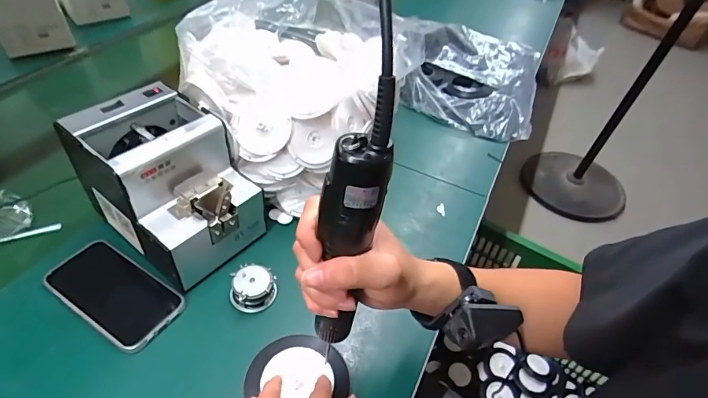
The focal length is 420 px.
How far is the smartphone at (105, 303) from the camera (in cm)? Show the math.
Edge pixels: (70, 257), (161, 330)
Real span across the view ≈ 12.7 cm
Span in pixels = sqrt((161 - 70)^2 + (330 - 257)^2) = 117 px
Distance from the camera = focal length * real span / span in pixels = 420 * 12.7 / 117 = 45.6 cm
